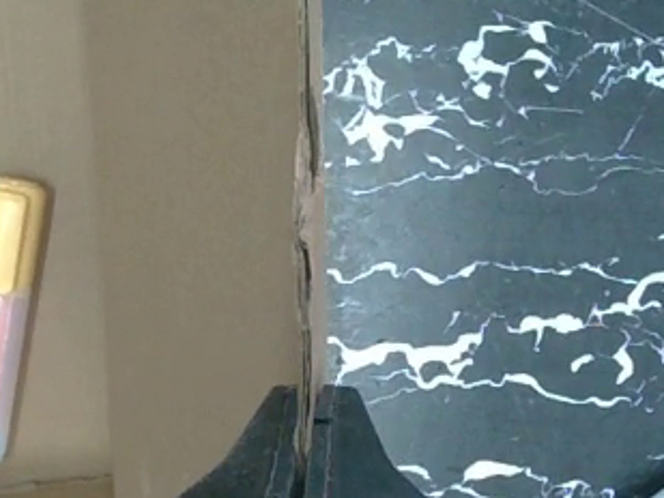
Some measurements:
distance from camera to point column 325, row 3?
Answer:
391 millimeters
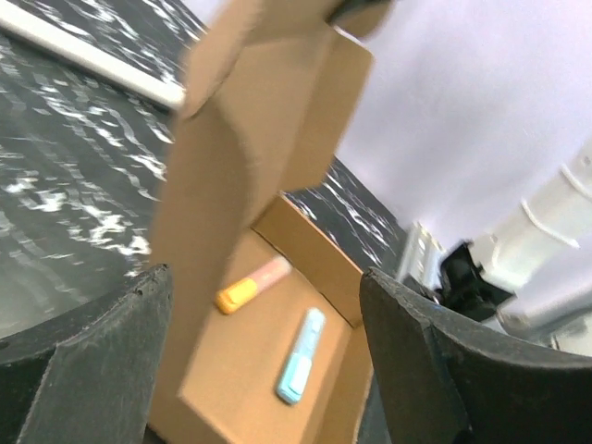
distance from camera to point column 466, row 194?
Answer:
771 millimeters
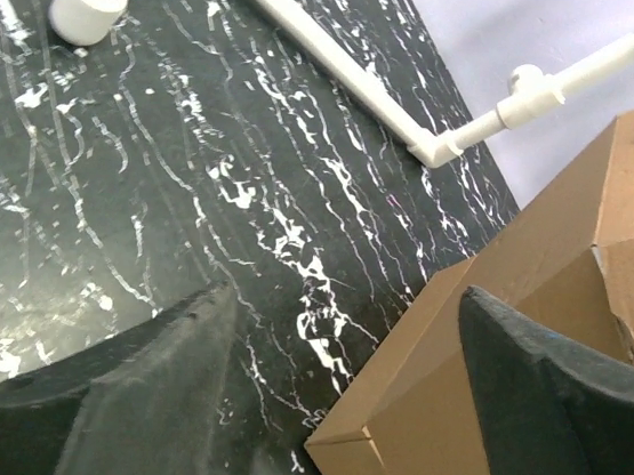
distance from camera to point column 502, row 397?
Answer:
107 millimeters
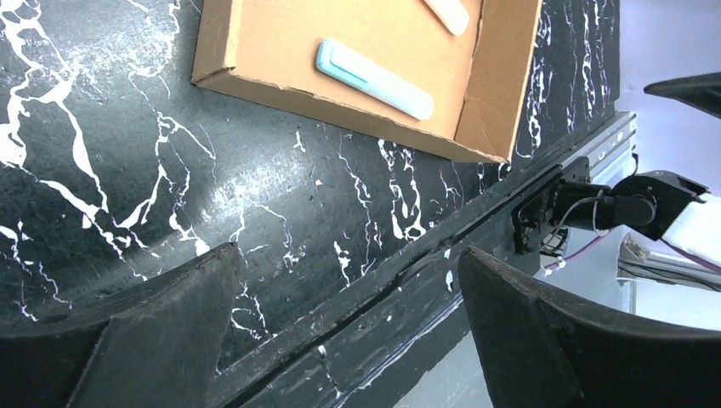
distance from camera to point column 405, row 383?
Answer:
387 millimeters
